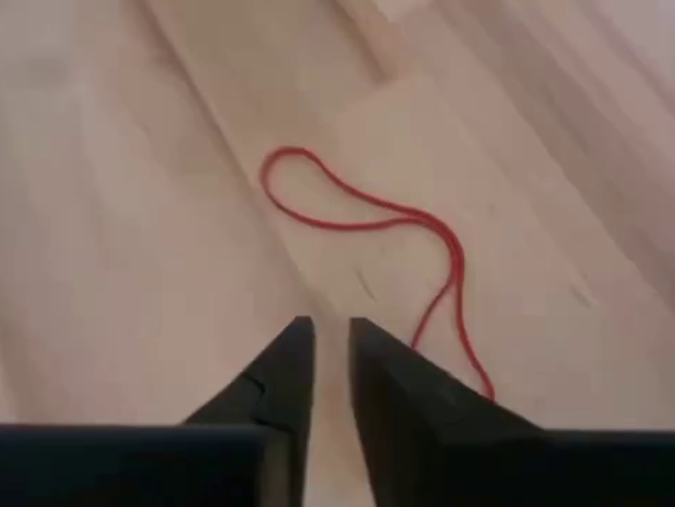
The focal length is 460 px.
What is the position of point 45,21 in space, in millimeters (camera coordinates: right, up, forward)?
(-161, 128, 235)

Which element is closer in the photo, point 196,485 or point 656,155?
point 196,485

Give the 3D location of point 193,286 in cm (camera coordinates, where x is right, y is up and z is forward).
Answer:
(-6.3, -1.4, 19.3)

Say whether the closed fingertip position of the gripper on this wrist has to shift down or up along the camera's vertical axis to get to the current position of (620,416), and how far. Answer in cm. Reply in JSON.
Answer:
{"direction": "down", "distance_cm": 3.9}

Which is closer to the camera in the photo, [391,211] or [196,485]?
[196,485]

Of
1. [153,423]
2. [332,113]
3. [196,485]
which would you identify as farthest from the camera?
[332,113]

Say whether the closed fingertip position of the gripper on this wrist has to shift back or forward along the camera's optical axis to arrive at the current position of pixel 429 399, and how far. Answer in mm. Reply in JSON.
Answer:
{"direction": "back", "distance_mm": 42}

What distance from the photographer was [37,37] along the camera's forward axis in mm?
233

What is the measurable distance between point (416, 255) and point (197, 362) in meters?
0.101

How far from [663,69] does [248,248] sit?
18.7 centimetres

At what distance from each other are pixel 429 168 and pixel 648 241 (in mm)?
86

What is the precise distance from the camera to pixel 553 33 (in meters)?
0.207

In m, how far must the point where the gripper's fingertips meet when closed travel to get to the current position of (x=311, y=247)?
0.087

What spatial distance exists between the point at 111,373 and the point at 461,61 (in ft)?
0.676

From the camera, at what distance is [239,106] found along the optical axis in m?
0.212

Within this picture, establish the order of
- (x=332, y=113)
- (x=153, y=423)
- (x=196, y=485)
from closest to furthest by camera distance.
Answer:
(x=196, y=485)
(x=153, y=423)
(x=332, y=113)

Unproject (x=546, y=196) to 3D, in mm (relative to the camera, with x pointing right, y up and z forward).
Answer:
(83, 23, 190)

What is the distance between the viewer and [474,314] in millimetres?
182

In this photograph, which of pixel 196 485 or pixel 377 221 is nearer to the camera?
pixel 196 485

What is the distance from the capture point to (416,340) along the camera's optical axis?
181mm

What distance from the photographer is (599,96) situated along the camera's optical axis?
0.198 meters

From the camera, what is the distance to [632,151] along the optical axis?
19.2cm

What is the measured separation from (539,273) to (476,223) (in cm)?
3.1

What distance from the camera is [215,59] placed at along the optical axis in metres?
0.219

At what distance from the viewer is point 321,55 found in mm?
214

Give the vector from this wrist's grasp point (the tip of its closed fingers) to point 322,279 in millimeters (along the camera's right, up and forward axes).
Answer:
(-6, 8, 80)

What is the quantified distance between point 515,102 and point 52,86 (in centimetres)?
22.7
